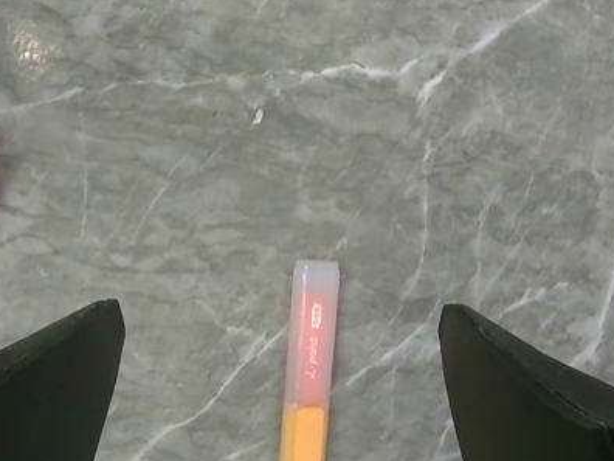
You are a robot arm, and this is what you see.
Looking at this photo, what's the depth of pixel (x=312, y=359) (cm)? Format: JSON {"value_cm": 30.4}
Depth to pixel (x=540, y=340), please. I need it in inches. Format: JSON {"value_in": 13.8}
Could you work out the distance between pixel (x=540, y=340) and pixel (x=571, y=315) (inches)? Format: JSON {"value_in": 0.9}
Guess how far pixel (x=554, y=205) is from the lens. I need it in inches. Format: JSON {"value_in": 13.5}
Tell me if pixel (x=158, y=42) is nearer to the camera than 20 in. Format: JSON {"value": true}
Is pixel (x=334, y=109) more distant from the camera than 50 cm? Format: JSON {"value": false}
